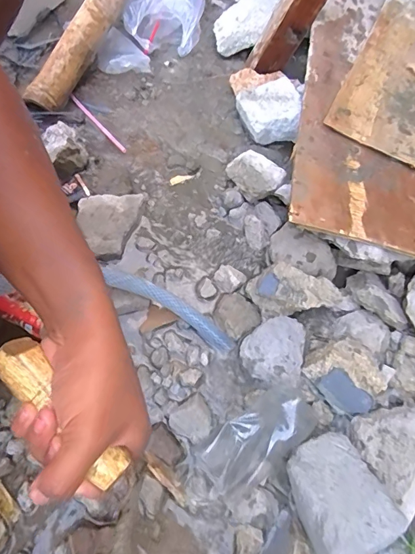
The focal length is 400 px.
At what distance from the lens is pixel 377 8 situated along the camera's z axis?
776 millimetres

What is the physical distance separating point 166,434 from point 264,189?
0.36m

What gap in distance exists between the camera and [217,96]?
2.430ft

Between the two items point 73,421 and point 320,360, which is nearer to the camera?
point 73,421

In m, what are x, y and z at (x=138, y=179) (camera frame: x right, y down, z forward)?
(-0.110, -0.156, 0.623)

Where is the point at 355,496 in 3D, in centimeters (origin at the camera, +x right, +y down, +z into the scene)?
(14.1, 20.8, 42.5)

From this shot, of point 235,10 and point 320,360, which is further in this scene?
point 235,10

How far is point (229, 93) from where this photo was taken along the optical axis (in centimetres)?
74.8

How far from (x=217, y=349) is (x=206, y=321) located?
0.123ft

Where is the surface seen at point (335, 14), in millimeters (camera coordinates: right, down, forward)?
(253, -521, 760)

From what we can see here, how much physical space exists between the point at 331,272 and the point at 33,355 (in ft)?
1.39

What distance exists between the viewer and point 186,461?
1.513 ft

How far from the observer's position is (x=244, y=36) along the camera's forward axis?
772mm

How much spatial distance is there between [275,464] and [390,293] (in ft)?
0.87

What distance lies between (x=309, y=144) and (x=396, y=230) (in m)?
0.17

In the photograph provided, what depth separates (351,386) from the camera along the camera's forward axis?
1.626ft

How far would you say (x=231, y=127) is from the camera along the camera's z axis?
2.364 ft

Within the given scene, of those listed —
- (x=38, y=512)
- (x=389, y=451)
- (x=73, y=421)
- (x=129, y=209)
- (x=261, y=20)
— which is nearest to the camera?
(x=73, y=421)

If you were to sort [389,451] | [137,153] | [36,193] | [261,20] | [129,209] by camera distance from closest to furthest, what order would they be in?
[36,193] < [389,451] < [129,209] < [137,153] < [261,20]

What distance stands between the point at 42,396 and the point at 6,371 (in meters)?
0.03

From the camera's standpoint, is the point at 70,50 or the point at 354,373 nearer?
the point at 354,373

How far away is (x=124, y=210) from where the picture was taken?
572mm

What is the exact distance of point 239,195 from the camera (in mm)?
611
